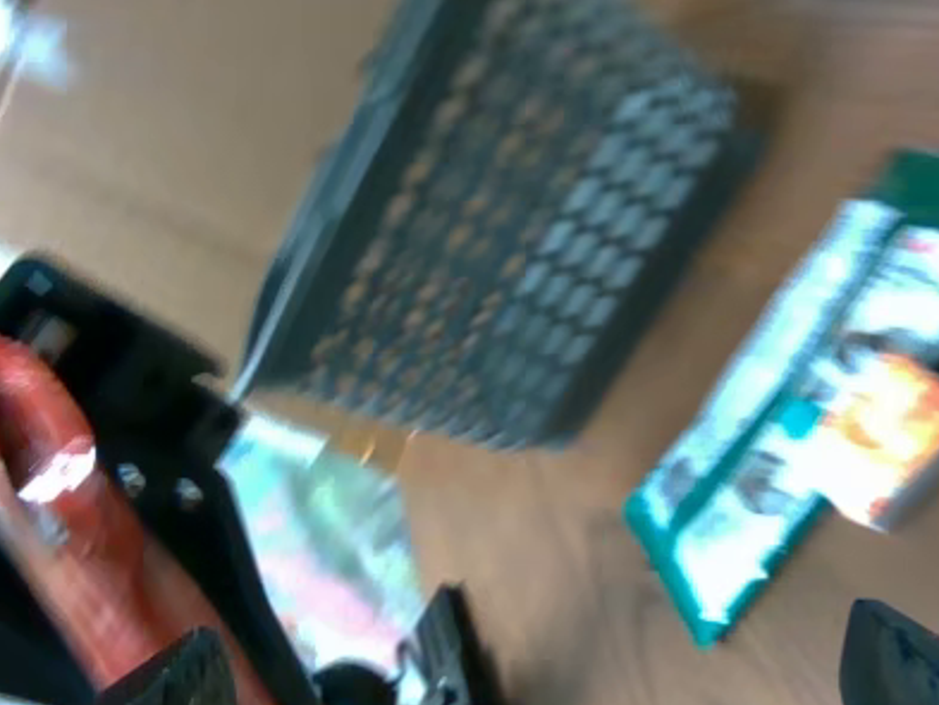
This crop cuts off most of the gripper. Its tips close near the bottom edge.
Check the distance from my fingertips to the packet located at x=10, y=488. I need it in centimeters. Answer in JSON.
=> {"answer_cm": 10.8}
